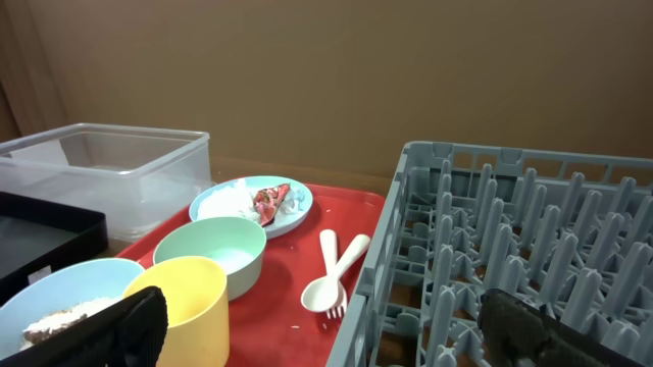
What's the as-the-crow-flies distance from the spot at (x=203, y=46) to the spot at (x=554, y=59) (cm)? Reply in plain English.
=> They're about 61.8 centimeters apart.
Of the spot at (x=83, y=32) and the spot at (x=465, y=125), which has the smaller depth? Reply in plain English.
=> That would be the spot at (x=465, y=125).
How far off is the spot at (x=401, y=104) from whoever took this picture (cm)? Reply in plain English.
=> About 58.4 centimeters from the camera.
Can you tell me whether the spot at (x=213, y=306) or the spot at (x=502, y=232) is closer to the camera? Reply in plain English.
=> It looks like the spot at (x=213, y=306) is nearer.
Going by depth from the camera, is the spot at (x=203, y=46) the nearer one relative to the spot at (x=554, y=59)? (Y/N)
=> N
